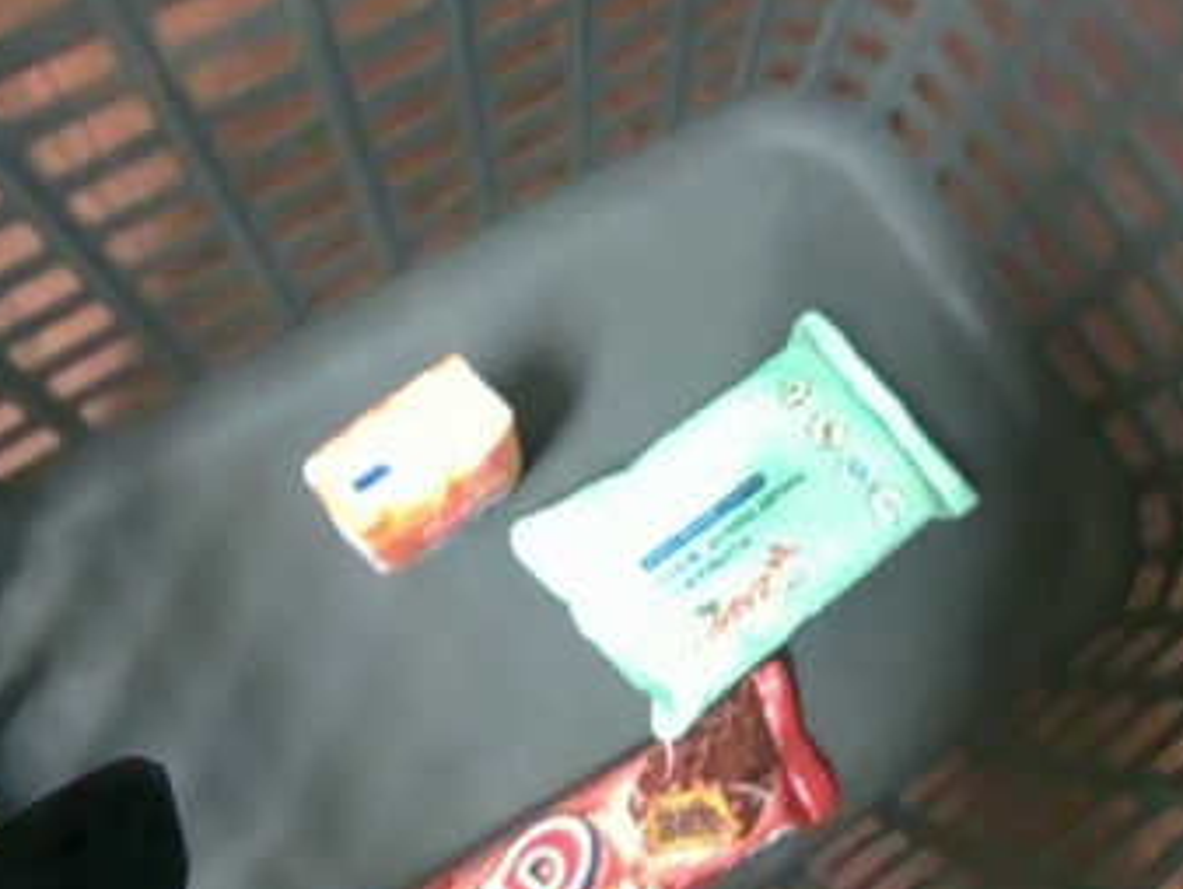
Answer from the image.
Query: quick one: does the pale green wipes packet move right or left to get to the small orange box located at 411,460?
Result: left
Query: Quick check: is the small orange box located at 411,460 less than 0.044 metres wide? (Y/N)
Result: N
